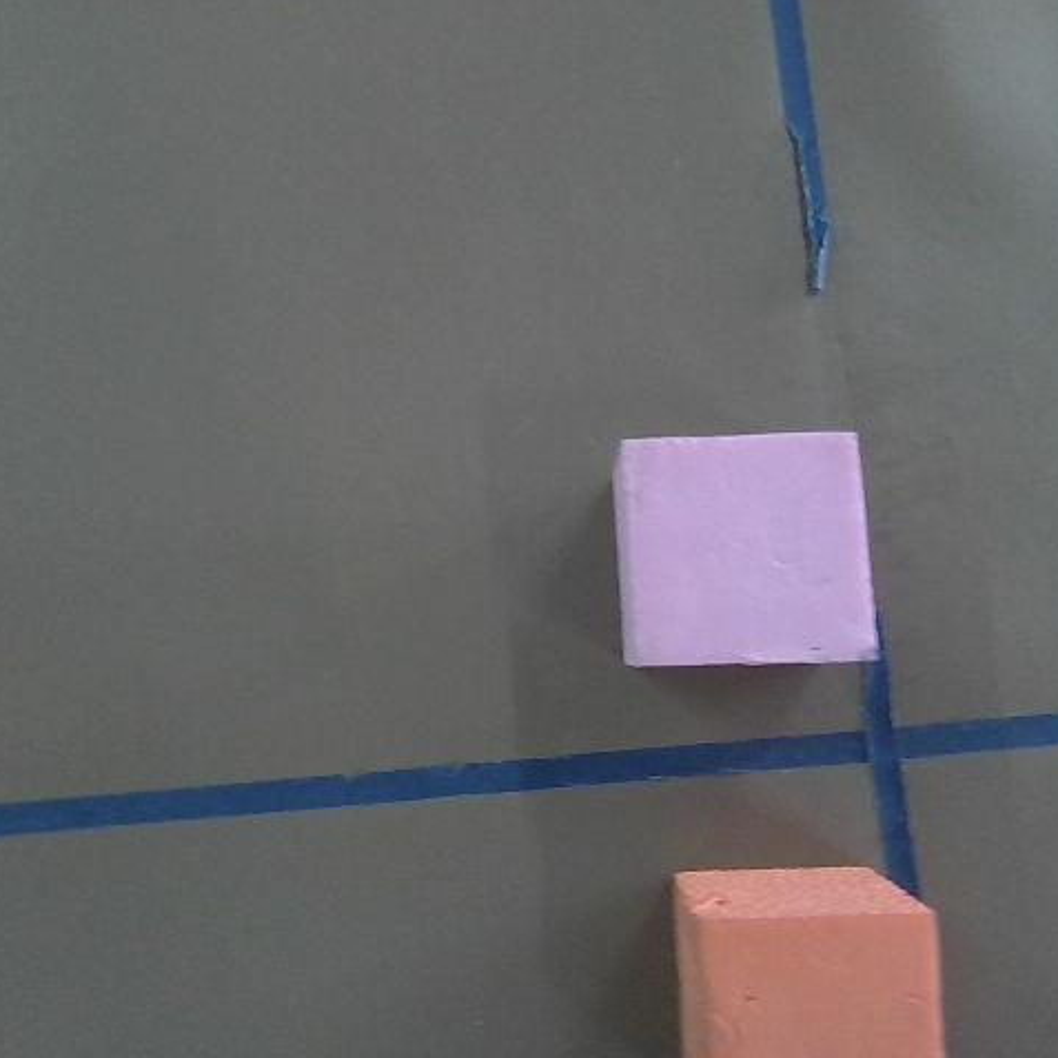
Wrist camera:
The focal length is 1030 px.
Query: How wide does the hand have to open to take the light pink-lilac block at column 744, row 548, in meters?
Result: about 0.064 meters
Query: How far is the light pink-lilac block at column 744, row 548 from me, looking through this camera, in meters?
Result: about 0.268 meters
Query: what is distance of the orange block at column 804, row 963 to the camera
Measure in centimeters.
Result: about 25.0 centimeters
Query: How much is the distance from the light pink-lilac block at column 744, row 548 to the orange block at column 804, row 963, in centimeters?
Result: about 10.3 centimeters
